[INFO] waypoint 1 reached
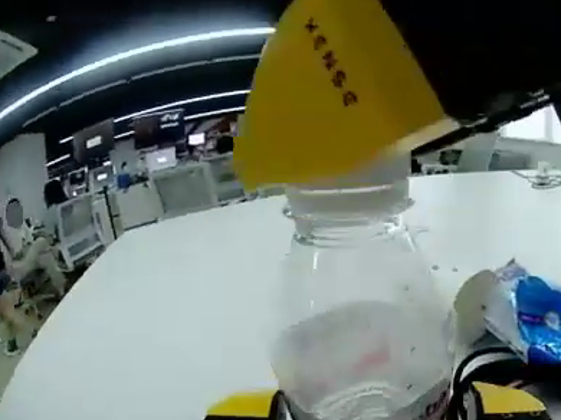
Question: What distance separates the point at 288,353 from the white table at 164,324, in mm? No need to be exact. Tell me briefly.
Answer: 320 millimetres or so.

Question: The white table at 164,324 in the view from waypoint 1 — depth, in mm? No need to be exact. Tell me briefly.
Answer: Somewhere near 340 millimetres.

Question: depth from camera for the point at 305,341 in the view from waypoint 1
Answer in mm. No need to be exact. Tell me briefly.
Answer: Looks like 70 millimetres.

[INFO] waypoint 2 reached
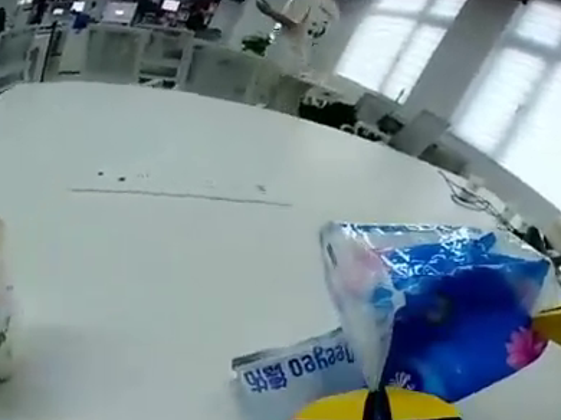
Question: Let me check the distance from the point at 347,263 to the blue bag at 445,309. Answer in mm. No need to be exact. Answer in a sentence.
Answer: I get 56 millimetres.

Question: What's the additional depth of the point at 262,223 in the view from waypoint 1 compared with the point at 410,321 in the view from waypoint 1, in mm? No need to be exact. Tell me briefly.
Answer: Looks like 660 millimetres.

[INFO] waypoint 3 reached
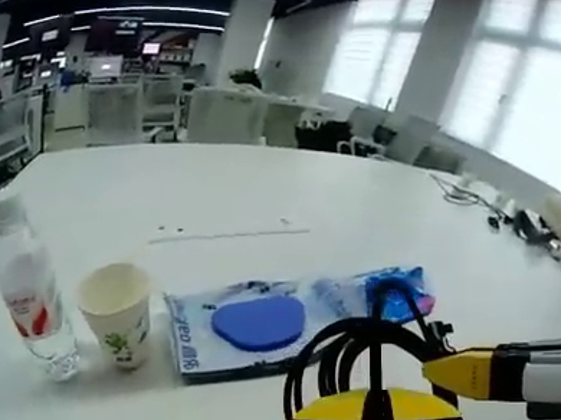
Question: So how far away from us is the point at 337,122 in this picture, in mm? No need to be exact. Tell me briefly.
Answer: 2689 millimetres, roughly.

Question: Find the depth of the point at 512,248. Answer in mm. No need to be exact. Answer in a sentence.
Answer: The depth is 704 millimetres.

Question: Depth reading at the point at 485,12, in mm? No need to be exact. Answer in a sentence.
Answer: I'd say 1974 millimetres.

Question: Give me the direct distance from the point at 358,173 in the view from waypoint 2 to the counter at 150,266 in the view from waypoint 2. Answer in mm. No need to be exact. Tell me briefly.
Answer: Around 543 millimetres.

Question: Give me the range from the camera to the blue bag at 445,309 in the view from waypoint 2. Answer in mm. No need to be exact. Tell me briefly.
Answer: 129 millimetres from the camera.

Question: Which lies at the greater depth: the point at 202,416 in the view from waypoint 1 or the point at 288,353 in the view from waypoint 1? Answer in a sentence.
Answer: The point at 202,416 in the view from waypoint 1 is the more distant one.

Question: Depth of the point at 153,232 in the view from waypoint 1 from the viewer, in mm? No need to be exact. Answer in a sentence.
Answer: It's about 864 millimetres away.

